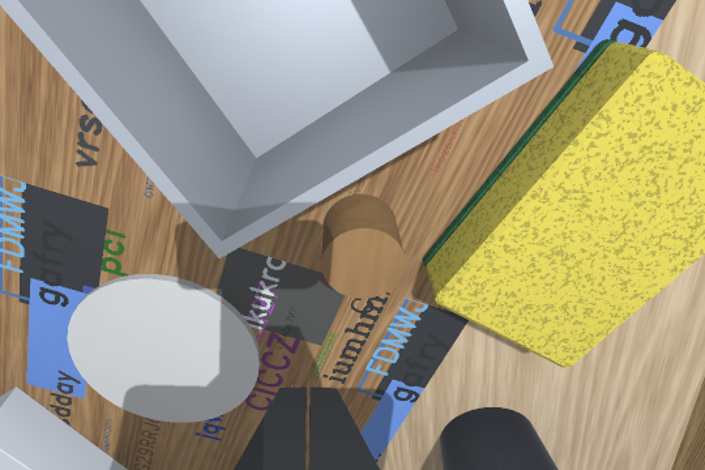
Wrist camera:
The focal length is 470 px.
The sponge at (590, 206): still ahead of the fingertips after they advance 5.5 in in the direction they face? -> no
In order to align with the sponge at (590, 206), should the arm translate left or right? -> right
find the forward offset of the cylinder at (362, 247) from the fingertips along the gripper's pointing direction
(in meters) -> approximately 0.07 m
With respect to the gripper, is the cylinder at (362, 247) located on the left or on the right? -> right
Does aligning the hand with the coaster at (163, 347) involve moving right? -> no
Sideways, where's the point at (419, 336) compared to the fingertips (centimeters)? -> right: 5 cm
